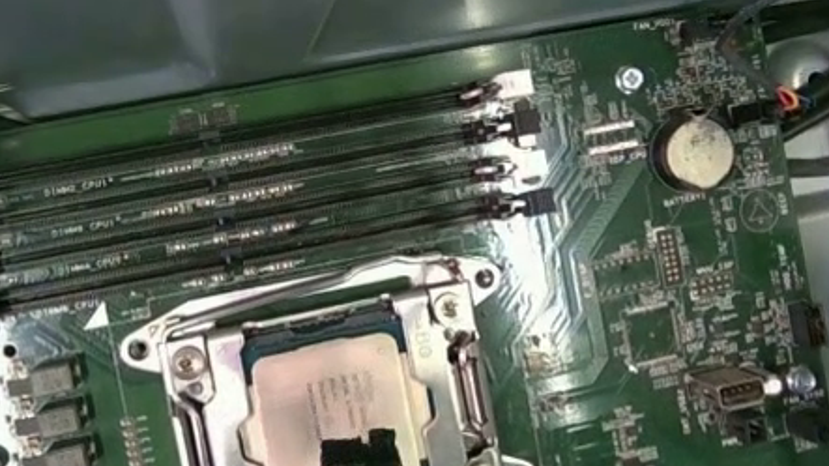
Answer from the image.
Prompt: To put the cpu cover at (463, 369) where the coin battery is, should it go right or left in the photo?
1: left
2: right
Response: 2

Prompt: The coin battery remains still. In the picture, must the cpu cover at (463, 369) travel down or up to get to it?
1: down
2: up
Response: 2

